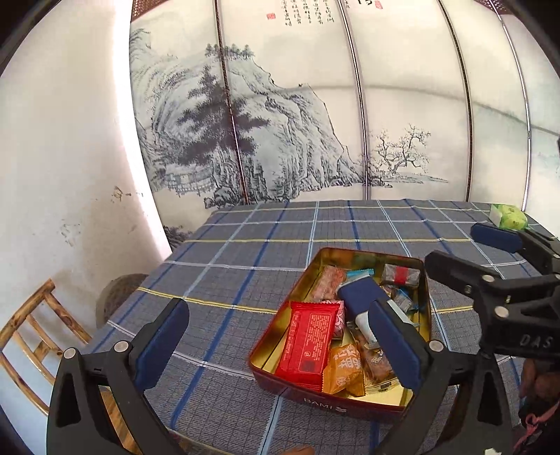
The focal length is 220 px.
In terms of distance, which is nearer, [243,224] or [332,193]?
[243,224]

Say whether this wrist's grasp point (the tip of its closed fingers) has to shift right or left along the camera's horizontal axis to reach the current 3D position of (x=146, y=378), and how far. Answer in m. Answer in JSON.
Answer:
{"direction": "left", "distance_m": 0.049}

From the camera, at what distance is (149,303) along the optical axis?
0.348 meters

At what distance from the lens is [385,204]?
637 millimetres

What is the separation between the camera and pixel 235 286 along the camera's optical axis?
0.376 meters

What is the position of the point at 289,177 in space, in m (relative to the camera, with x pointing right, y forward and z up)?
(0.042, 0.829, 0.238)

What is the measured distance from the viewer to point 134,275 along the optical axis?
2.936 feet

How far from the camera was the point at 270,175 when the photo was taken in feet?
2.730

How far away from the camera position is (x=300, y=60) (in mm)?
596

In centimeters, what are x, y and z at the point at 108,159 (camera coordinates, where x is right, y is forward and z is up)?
(-78.2, 71.3, 36.1)

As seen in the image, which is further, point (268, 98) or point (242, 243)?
point (268, 98)

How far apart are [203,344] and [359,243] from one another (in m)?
0.366

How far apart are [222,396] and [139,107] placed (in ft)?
3.660

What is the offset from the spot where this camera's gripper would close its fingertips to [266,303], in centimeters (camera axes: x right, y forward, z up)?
(-1.8, 19.6, -6.8)

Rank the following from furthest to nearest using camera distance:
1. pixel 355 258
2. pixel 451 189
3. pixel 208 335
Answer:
1. pixel 451 189
2. pixel 355 258
3. pixel 208 335

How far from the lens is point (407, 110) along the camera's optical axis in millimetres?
609

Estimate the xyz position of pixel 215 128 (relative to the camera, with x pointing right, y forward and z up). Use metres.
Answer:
(-0.252, 0.755, 0.439)

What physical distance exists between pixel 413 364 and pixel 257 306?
0.284m

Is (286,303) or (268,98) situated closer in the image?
(286,303)

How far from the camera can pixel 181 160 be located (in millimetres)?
833

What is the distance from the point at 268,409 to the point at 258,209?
2.062ft

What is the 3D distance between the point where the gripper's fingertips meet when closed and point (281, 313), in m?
0.129

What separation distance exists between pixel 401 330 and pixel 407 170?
2.793ft

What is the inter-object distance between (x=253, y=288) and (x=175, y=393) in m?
0.217

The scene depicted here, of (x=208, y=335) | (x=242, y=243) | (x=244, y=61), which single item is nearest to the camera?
(x=208, y=335)

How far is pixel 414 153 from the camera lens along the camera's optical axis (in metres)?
0.680

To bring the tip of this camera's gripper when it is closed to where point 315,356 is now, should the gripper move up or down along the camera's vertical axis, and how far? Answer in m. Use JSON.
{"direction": "down", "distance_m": 0.094}
